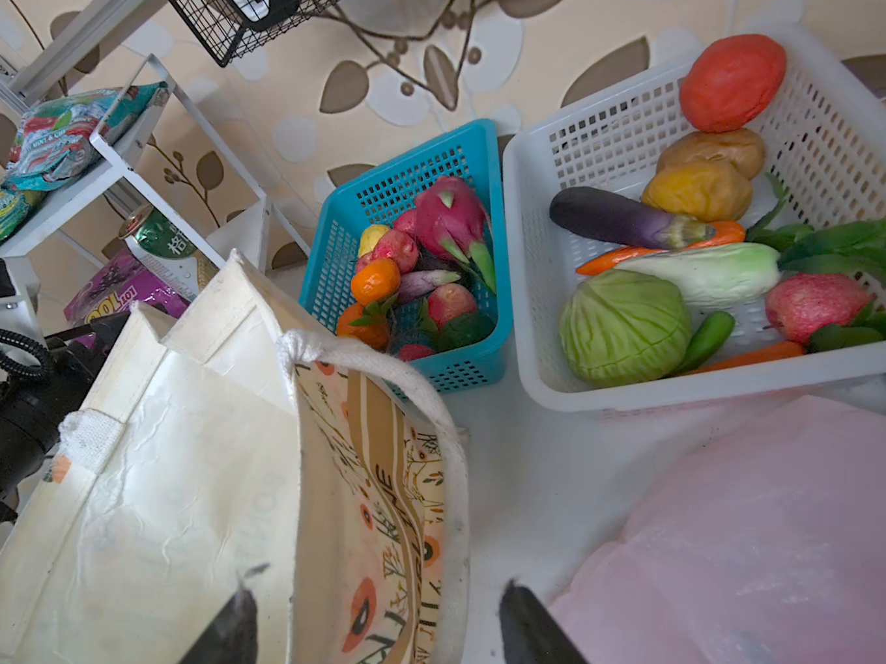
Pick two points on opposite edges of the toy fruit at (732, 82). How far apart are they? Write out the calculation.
Actual size ≈ 7.0 cm
Edges: (701, 55), (763, 109)
Size in the image = sqrt((763 - 701)^2 + (109 - 55)^2) = 82 px
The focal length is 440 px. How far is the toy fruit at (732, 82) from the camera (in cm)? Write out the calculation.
Distance from the camera = focal length * actual size / size in the image = 440 * 7.0 / 82 = 37.6 cm
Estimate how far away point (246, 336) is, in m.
0.28
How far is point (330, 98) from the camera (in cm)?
58.1
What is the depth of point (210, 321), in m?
0.27
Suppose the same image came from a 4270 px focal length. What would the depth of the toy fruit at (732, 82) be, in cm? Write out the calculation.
Distance from the camera = focal length * actual size / size in the image = 4270 * 7.0 / 82 = 364.5 cm
